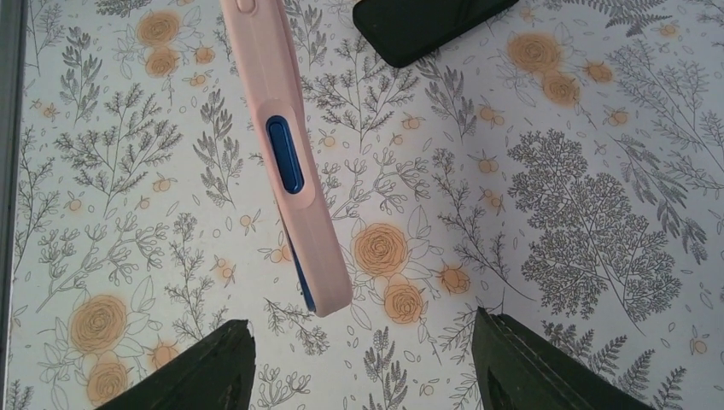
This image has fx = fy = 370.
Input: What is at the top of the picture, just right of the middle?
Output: It is a dark, flat object with rounded corners that looks like a phone, partly cut off by the edge of the picture.
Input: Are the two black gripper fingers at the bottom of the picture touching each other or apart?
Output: Apart
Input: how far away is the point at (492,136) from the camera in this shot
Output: 292 millimeters
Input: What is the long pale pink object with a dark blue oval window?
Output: It looks like a pink plastic handheld tool or case with a blue inset, but its exact use isn't clear.
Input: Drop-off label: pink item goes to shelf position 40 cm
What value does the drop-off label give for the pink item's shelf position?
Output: The label gives a shelf position of 40 cm.
